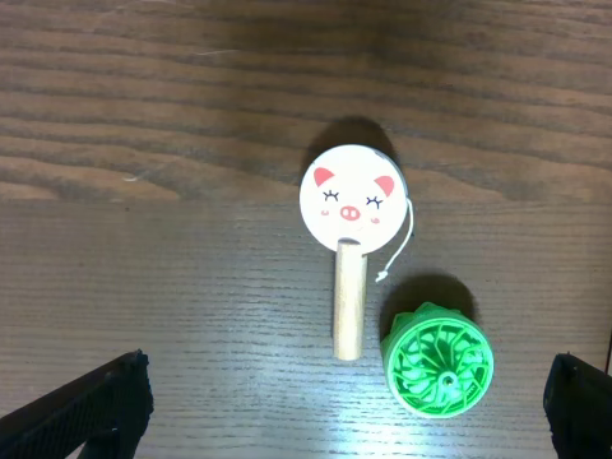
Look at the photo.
For a two-finger grasp, how wide is the round green ridged toy? Report lengths in inches. Tell me briefly.

Somewhere near 2.0 inches.

camera to the wooden handle distance pls
Report lengths in inches. Tell me briefly.

Estimated at 7.5 inches.

What's the distance from my viewpoint to the round green ridged toy? Report lengths in inches. Tell me briefly.

About 7.5 inches.

